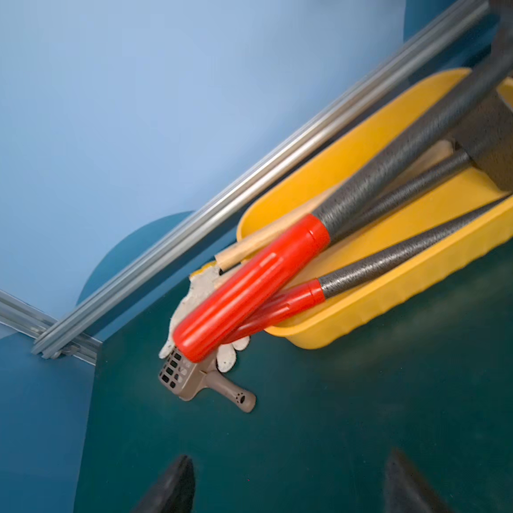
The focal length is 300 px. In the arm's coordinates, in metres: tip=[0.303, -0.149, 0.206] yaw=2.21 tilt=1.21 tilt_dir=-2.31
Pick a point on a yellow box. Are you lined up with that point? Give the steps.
Yellow box: at (352, 308)
Spot straight below the gripper: (404, 512)
Gap right in the image ≈ -0.001 m
Gap up in the image ≈ 0.146 m
Image right, in the arm's axes = (cos(yaw), sin(yaw)) = (cos(2.21), sin(2.21)) = (-0.597, 0.803)
Image up, in the arm's axes = (-sin(yaw), cos(yaw)) = (-0.803, -0.597)
Move = gap right * image right + gap up * image up = -0.001 * (-0.597, 0.803) + 0.146 * (-0.803, -0.597) = (-0.117, -0.088) m
Goal = tip + move = (0.303, -0.149) + (-0.117, -0.088) = (0.186, -0.237) m
Distance to move = sqrt((-0.117)^2 + (-0.088)^2) = 0.146 m
Lined up (within 0.02 m)? 0.146 >= 0.02, so no
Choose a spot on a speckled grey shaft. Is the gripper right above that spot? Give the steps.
Speckled grey shaft: at (346, 202)
Spot straight below the gripper: (404, 512)
Gap right in the image ≈ 0.032 m, after correcting for the viewing angle (in raw pixels, the point is left of the landing spot)
Gap up in the image ≈ 0.138 m
Image right, in the arm's axes = (cos(yaw), sin(yaw)) = (cos(2.21), sin(2.21)) = (-0.597, 0.803)
Image up, in the arm's axes = (-sin(yaw), cos(yaw)) = (-0.803, -0.597)
Move = gap right * image right + gap up * image up = 0.032 * (-0.597, 0.803) + 0.138 * (-0.803, -0.597) = (-0.130, -0.057) m
Goal = tip + move = (0.303, -0.149) + (-0.130, -0.057) = (0.173, -0.206) m
Distance to move = sqrt((-0.130)^2 + (-0.057)^2) = 0.142 m
Lined up (within 0.02 m)? 0.142 >= 0.02, so no
